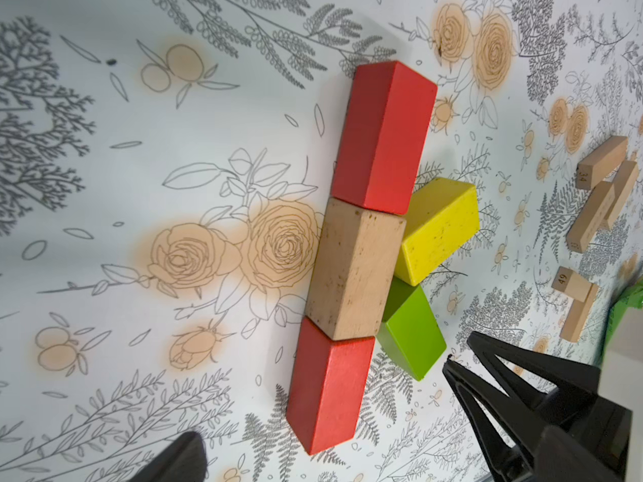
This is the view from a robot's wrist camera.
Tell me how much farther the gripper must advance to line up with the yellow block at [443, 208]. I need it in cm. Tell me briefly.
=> Still 11.1 cm.
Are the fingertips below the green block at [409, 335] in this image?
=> Yes.
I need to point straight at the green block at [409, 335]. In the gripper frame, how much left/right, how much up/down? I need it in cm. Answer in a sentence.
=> Move 2.5 cm right and 3.9 cm down.
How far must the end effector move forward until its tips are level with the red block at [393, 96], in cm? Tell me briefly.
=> The red block at [393, 96]: 9.2 cm.
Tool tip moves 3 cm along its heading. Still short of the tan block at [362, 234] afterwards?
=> Yes
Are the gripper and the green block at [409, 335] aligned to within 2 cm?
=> No
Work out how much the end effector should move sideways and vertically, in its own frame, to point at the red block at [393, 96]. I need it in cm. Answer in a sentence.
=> You'd move 1.1 cm right and 7.8 cm up.
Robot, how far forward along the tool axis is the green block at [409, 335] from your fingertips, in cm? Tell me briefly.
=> 9.1 cm ahead.
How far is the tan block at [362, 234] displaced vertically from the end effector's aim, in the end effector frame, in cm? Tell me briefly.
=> 2.6 cm up relative to the gripper axis.
